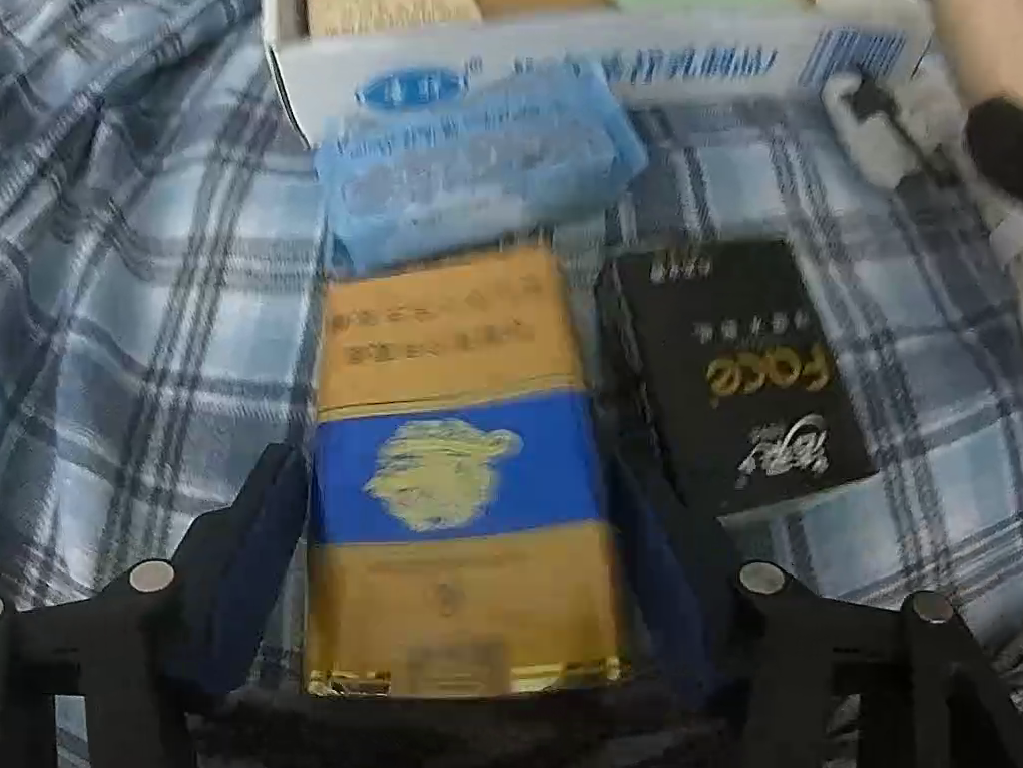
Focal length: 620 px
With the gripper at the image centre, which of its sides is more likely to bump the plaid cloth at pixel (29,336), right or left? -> Left
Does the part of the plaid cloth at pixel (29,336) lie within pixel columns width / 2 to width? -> No
